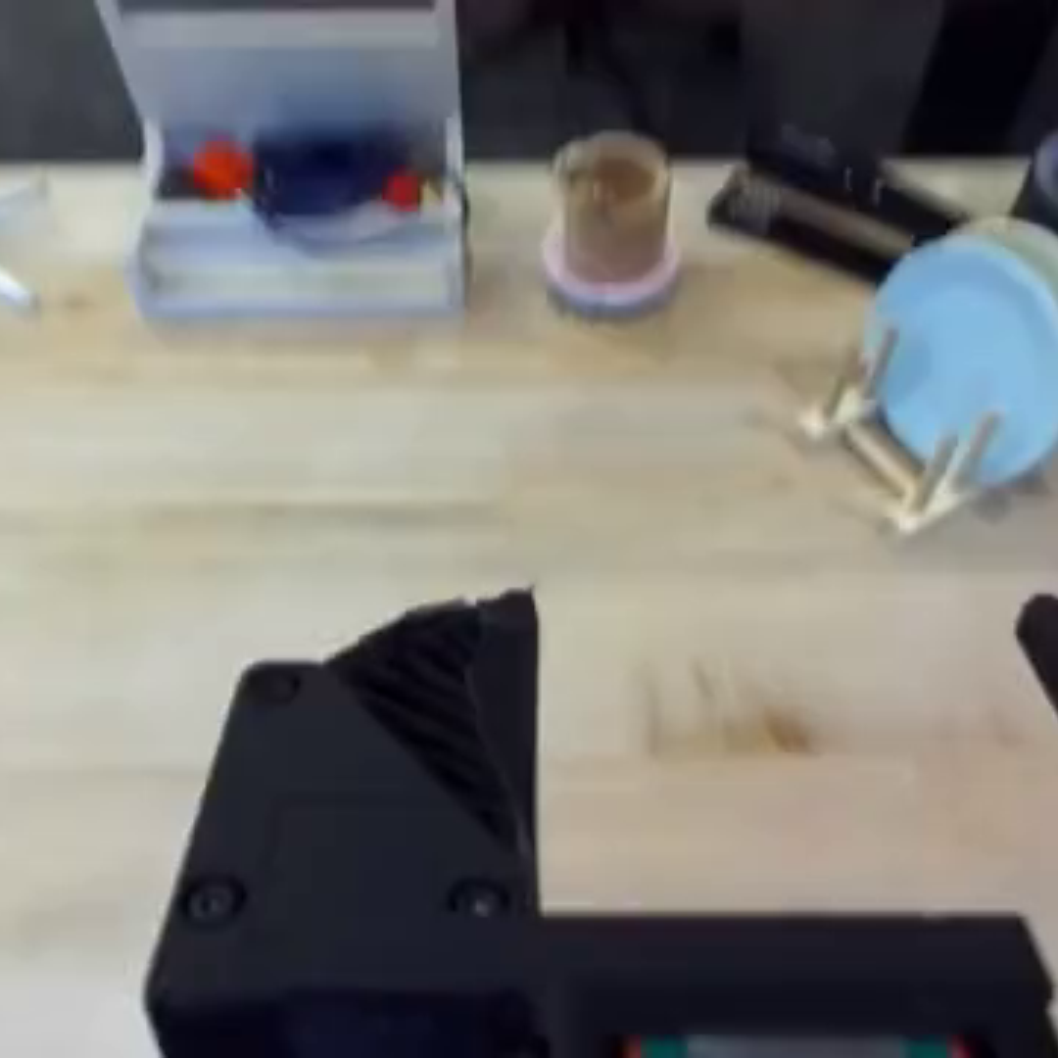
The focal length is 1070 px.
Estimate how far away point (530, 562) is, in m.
0.52
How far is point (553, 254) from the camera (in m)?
0.62
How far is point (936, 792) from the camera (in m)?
0.45
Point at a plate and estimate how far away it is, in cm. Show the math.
Position in the image: (980, 362)
Edges: (950, 240), (998, 482)
Apparent span = √((998 − 950)² + (482 − 240)²) = 247 px
Physical span ≈ 11.4 cm
Depth = focal length × physical span / apparent span = 1070 × 11.4 / 247 = 49.4 cm
